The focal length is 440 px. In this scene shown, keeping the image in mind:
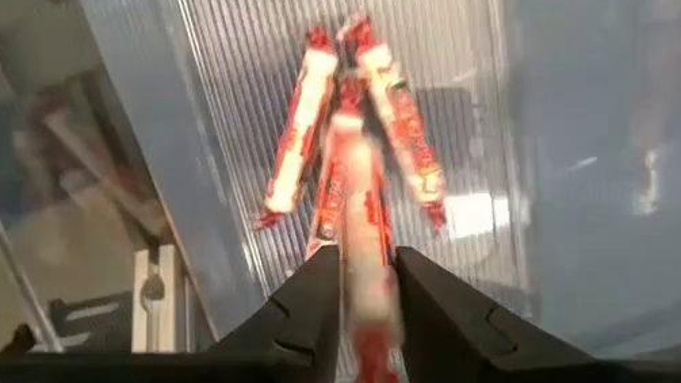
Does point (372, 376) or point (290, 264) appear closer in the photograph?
point (372, 376)

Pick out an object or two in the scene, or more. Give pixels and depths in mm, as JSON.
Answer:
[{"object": "blurred stick", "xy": [366, 280], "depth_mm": 93}]

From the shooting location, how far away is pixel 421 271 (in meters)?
0.091

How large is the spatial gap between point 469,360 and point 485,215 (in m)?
0.130

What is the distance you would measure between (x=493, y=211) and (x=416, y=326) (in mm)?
111

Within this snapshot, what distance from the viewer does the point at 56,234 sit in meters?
0.188

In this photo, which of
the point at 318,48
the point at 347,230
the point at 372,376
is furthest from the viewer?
the point at 318,48

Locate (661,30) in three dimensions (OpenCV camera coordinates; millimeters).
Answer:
(120, -60, 165)

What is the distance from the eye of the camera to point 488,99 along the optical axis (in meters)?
0.172

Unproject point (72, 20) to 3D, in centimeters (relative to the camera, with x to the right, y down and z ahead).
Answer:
(-10.0, -6.3, 15.9)

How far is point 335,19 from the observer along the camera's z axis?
0.530 feet

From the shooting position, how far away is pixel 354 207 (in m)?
0.108

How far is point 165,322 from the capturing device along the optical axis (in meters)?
0.182

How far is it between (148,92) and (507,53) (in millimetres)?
139

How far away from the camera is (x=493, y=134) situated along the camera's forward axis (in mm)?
176

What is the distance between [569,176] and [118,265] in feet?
0.647

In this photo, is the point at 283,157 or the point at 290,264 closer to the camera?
the point at 283,157

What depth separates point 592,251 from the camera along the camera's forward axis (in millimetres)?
193
